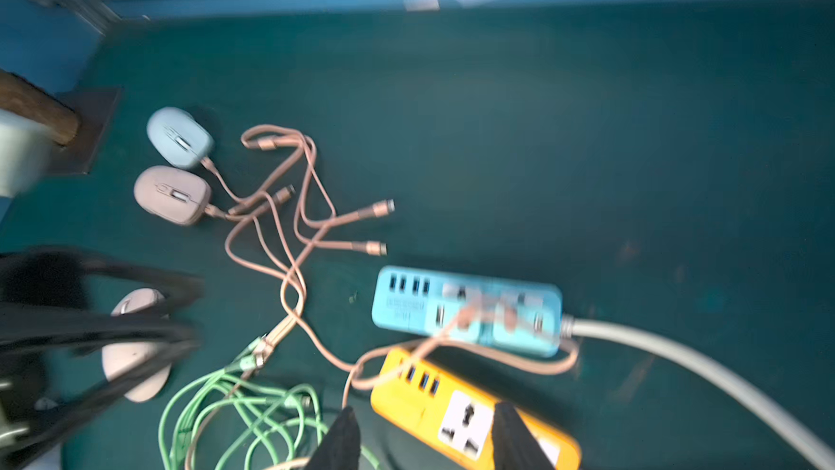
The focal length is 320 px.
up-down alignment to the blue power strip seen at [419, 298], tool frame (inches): 3.2 down
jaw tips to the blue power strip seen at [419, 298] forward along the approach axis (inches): 7.1
